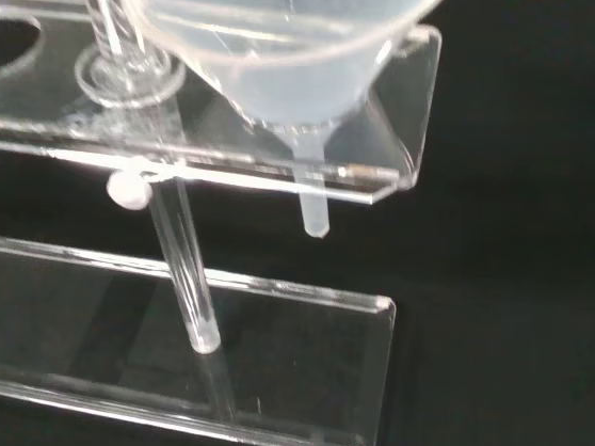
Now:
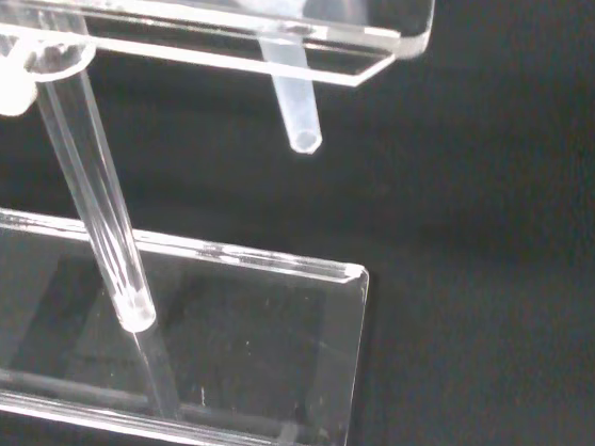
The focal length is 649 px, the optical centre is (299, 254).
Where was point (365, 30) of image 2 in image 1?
[372, 169]
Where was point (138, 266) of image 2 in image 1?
[208, 302]
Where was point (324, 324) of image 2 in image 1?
[357, 347]
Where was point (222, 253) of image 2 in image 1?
[272, 287]
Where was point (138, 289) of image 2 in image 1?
[207, 320]
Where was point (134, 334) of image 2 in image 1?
[203, 355]
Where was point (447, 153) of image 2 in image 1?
[464, 195]
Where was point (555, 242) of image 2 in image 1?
[557, 275]
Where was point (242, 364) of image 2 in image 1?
[290, 379]
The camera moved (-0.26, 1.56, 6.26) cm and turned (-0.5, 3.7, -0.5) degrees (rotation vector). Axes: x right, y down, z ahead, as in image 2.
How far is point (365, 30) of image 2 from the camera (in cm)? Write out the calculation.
Match in image 1: (372, 169)
Lens distortion: small
Without the rotation = (372, 169) rotated by (0.5, -3.7, 0.5) degrees = (331, 164)
Parallax in y = 164 - 30 = 134 px
Pixels from centre = 164 - 254 = -90 px
Depth = (focal length * move down - pixels from centre * move ahead) / parallax = (649 * 1.56 - (-90) * 6.26) / 134 = (1012.44 - (-563.4)) / 134 = 1575.84 / 134 = 11.8 cm
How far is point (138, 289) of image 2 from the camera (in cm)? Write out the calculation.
Match in image 1: (207, 320)
Lens distortion: small
Without the rotation = (207, 320) rotated by (0.5, -3.7, 0.5) degrees = (163, 314)
Parallax in x = 163 - 138 = 25 px
Pixels from centre = 163 - 299 = -136 px
Depth = (focal length * move right - pixels from centre * move ahead) / parallax = (649 * (-0.26) - (-136) * 6.26) / 25 = (-168.74 - (-851.36)) / 25 = 682.62 / 25 = 27.3 cm
